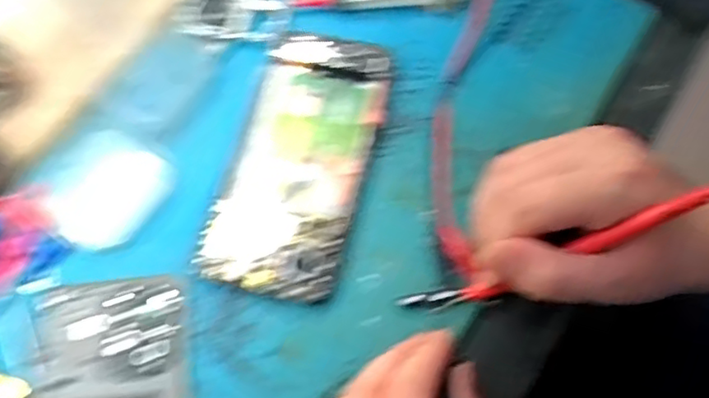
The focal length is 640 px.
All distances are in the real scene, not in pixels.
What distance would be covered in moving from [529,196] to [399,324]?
93 mm

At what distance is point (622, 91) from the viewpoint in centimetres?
36.4

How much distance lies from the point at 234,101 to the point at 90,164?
0.289ft

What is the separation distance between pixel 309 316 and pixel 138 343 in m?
0.086

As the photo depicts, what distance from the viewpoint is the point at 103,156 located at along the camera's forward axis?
36.4cm

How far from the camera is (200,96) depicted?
0.380 m

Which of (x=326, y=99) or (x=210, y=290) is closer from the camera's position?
(x=210, y=290)

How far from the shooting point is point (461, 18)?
39.0 cm

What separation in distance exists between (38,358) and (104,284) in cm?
4.6

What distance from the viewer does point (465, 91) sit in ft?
1.217

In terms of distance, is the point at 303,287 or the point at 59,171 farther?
the point at 59,171

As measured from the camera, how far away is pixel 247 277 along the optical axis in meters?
0.330

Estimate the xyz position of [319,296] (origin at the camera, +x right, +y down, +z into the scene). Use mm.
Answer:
(-18, 49, 326)

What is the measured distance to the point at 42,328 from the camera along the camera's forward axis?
1.072 ft

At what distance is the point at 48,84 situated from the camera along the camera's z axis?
407 mm

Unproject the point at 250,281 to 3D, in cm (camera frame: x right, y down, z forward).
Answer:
(-5.3, 4.2, 32.9)

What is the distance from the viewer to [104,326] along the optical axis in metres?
0.326

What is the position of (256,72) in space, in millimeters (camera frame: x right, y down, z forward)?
(-58, -75, 381)

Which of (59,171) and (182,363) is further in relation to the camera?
(59,171)

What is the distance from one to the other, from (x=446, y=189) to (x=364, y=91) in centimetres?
7.6

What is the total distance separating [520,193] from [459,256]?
0.194 ft
